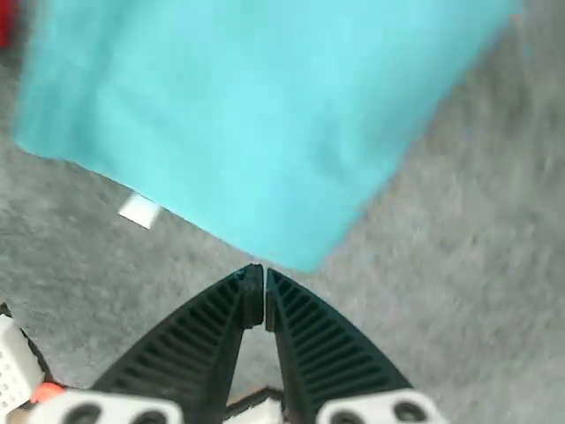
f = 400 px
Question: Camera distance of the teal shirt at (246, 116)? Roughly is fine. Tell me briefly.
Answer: 19 centimeters.

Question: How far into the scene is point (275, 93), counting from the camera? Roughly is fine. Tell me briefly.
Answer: Looks like 19 centimeters.

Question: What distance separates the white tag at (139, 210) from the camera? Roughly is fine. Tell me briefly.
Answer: Maybe 21 centimeters.

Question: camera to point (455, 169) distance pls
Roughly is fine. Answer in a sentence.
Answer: It's about 20 centimeters away.

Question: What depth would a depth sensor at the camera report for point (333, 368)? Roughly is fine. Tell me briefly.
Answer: 9 centimeters, roughly.

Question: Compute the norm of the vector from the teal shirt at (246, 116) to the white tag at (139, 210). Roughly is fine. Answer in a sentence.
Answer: It comes to 8 centimeters.

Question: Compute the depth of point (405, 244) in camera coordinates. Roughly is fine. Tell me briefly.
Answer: Around 22 centimeters.

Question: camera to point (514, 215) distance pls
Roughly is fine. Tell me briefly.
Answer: Around 21 centimeters.

